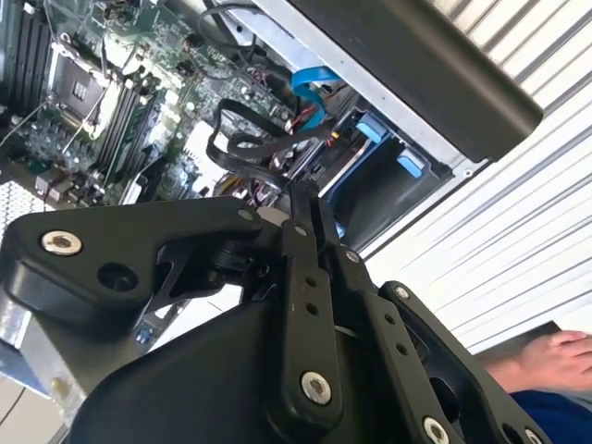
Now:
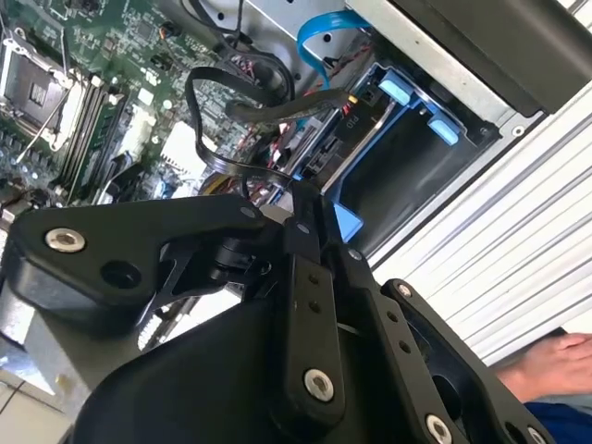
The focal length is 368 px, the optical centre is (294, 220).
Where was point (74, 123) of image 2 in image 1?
[110, 117]
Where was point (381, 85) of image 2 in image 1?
[358, 126]
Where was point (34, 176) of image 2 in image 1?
[76, 160]
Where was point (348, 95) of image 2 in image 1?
[331, 132]
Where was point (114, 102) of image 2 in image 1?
[144, 102]
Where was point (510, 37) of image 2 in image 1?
[459, 99]
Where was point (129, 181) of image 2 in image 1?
[155, 173]
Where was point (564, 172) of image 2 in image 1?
[551, 186]
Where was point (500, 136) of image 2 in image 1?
[454, 175]
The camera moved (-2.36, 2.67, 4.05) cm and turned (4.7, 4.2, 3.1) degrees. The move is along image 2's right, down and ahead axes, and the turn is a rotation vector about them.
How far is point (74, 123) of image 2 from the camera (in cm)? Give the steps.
In image 1: (110, 117)
Lens distortion: small
Without the rotation = (110, 117) rotated by (-4.7, -4.2, -3.1) degrees = (74, 156)
Shift in y = 156 − 123 = 33 px
Pixels from centre = 156 − 220 = -64 px
Depth = (focal length × move down − pixels from centre × move ahead) / shift = (368 × 2.67 − (-64) × 4.05) / 33 = (982.56 − (-259.2)) / 33 = 1241.76 / 33 = 37.6 cm
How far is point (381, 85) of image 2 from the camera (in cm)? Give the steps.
In image 1: (358, 126)
Lens distortion: small
Without the rotation = (358, 126) rotated by (-4.7, -4.2, -3.1) degrees = (325, 156)
Shift in y = 156 − 85 = 71 px
Pixels from centre = 156 − 220 = -64 px
Depth = (focal length × move down − pixels from centre × move ahead) / shift = (368 × 2.67 − (-64) × 4.05) / 71 = (982.56 − (-259.2)) / 71 = 1241.76 / 71 = 17.5 cm
